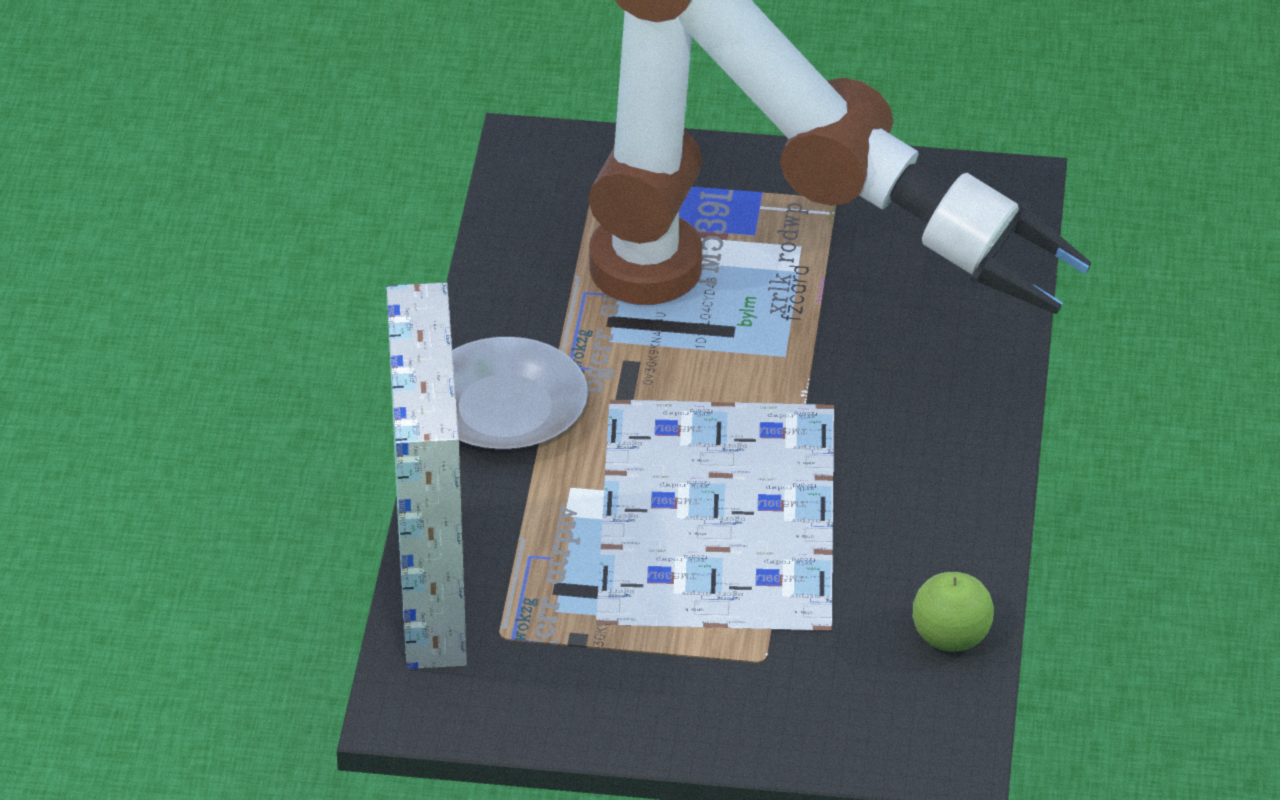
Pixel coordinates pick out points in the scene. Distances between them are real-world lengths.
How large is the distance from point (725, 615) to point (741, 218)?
54.8 centimetres

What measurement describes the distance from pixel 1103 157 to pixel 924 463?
186.5cm

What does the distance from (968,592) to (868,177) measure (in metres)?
0.46

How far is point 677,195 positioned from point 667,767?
2.076 feet

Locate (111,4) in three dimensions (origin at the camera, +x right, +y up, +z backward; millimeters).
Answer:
(-710, 532, -6513)

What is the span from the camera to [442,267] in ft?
20.06

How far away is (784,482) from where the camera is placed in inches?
175.44

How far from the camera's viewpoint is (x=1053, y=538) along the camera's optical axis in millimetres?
5751

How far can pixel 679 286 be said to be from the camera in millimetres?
4632

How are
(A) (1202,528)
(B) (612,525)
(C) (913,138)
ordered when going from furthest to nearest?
(C) (913,138) > (A) (1202,528) > (B) (612,525)

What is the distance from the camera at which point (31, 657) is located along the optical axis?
220.75 inches

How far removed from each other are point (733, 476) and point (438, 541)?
1.271ft

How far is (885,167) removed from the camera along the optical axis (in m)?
4.50

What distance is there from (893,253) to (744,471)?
34.4 centimetres

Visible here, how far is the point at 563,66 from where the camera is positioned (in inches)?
252.52

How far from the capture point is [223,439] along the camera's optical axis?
5880 mm

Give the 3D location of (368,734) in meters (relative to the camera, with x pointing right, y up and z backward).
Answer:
(-0.237, -0.292, -4.224)

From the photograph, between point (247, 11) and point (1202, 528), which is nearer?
point (1202, 528)

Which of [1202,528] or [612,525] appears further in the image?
[1202,528]

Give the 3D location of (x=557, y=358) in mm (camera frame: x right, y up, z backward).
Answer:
(-78, 39, -4555)

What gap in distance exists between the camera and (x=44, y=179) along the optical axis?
624.3 cm

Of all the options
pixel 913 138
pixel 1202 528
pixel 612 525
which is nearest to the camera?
pixel 612 525

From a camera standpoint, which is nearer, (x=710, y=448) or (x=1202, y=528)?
(x=710, y=448)
